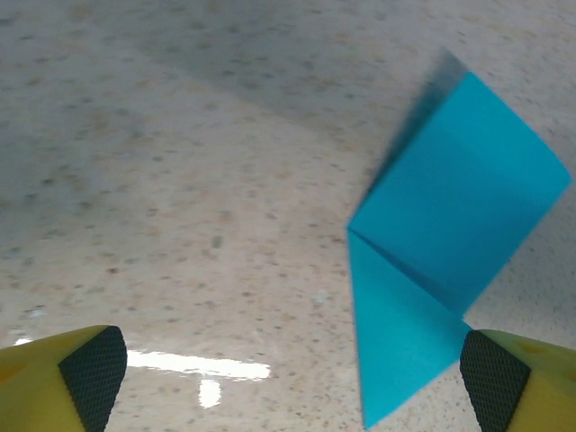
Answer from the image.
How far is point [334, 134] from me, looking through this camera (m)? 0.166 meters
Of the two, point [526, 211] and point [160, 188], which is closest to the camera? point [160, 188]
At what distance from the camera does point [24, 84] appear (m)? 0.110 meters
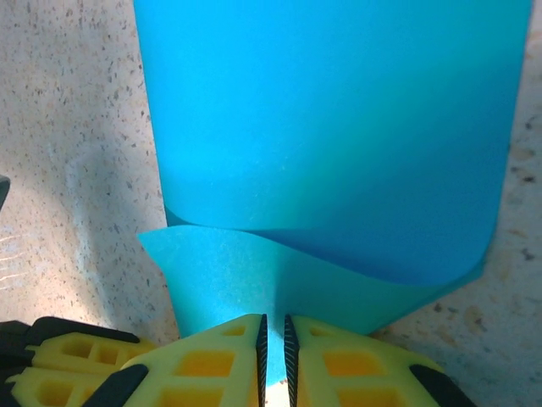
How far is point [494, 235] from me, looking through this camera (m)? 0.060 meters
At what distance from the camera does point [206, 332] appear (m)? 0.076 meters
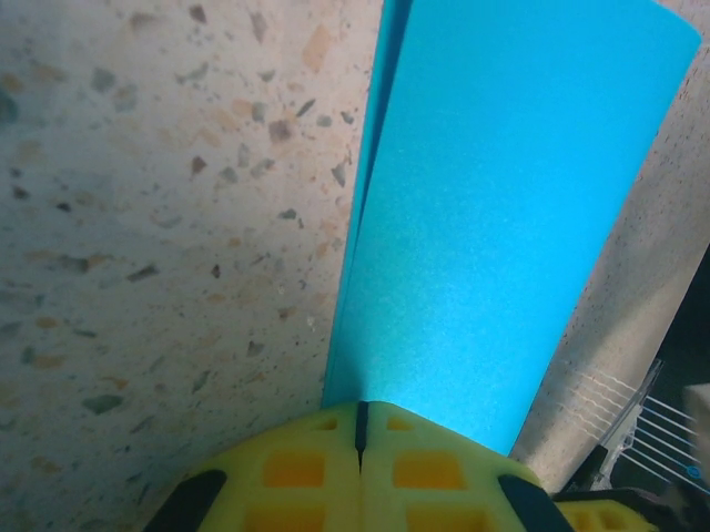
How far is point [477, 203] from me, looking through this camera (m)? 0.088 meters
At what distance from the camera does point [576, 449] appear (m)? 0.353 meters
